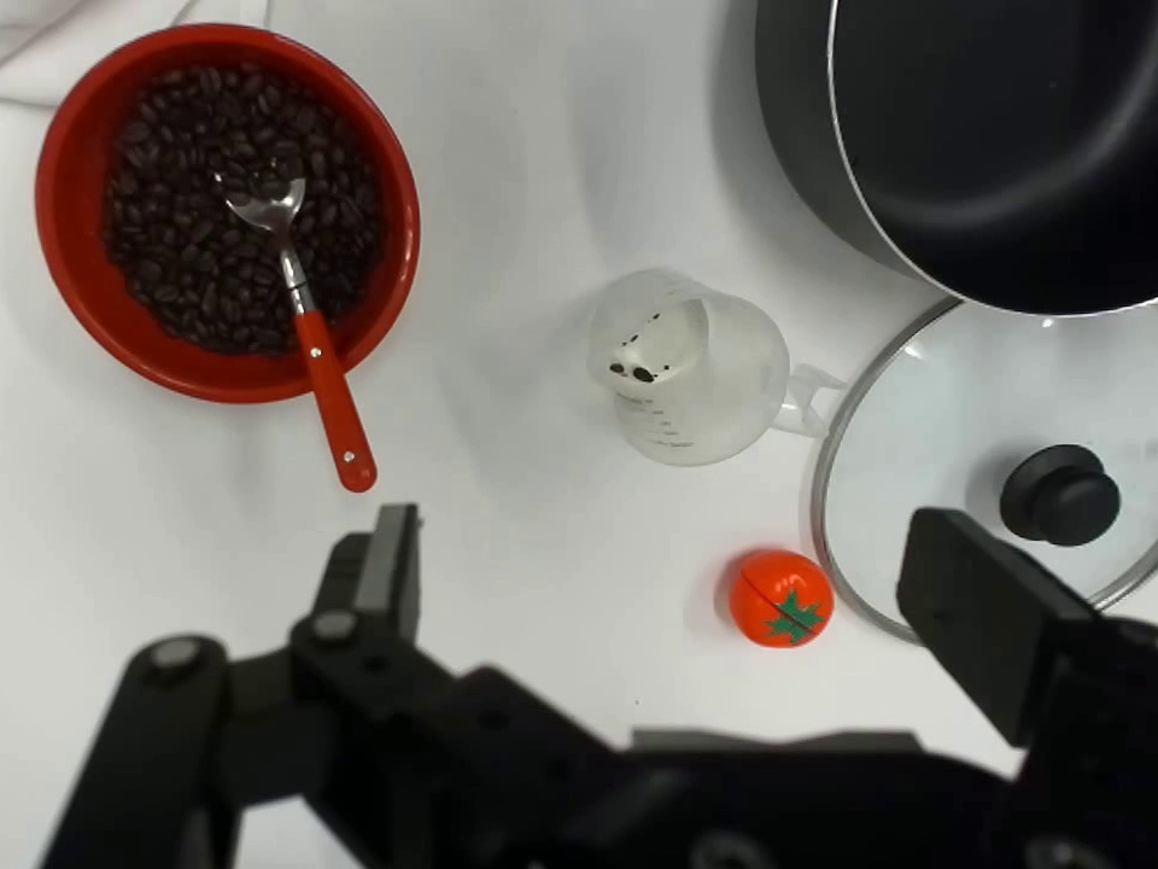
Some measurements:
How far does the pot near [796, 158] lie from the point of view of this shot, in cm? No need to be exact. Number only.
40
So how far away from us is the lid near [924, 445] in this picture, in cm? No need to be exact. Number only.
53
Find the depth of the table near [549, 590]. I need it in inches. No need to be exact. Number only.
21
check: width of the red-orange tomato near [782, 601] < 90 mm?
Yes
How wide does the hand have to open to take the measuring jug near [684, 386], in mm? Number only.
84
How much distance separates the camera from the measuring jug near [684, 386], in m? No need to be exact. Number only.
0.44
